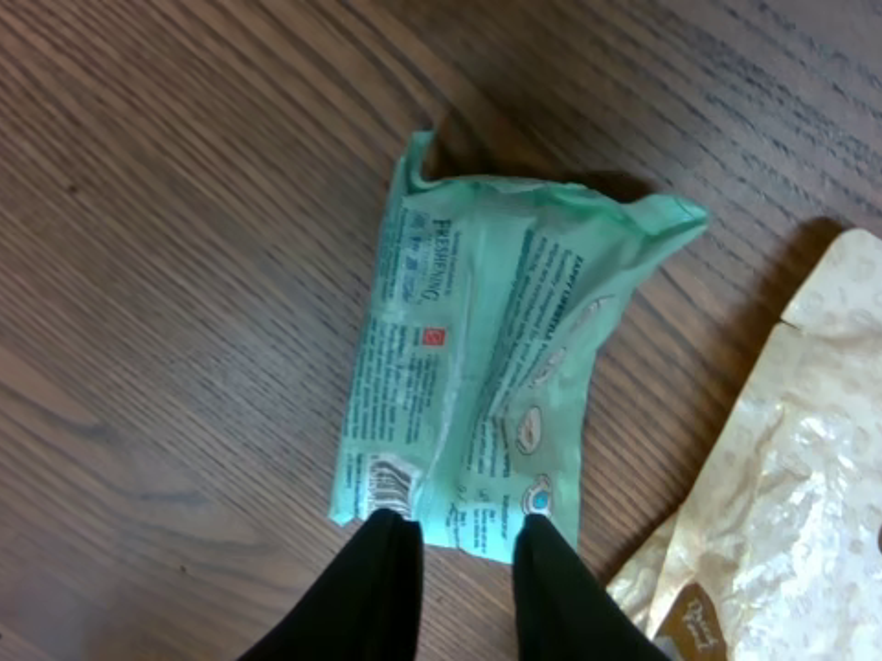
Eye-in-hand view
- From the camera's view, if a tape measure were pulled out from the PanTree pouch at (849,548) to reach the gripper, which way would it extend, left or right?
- left
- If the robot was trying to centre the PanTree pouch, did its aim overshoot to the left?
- yes
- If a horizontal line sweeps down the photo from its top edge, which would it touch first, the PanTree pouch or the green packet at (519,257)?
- the green packet
